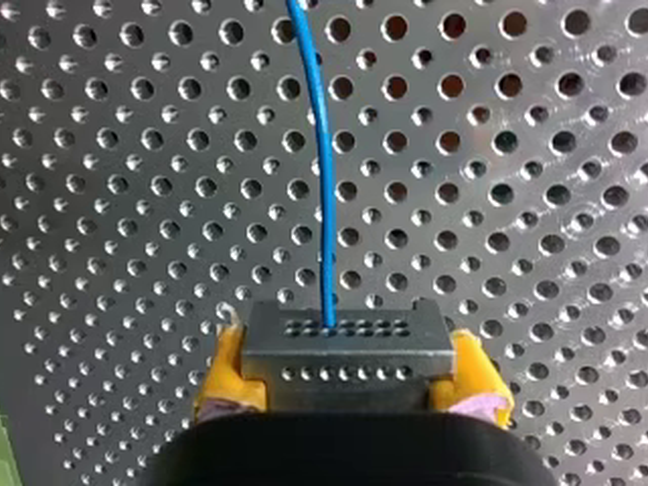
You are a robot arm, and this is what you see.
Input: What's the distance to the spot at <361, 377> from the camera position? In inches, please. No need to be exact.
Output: 5in
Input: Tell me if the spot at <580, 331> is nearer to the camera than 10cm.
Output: nope
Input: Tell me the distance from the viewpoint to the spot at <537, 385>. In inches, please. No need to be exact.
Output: 10in
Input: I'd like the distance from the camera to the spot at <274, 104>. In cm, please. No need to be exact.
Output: 24cm
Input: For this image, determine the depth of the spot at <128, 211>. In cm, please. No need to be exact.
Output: 27cm
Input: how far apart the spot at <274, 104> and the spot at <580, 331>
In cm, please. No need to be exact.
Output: 15cm
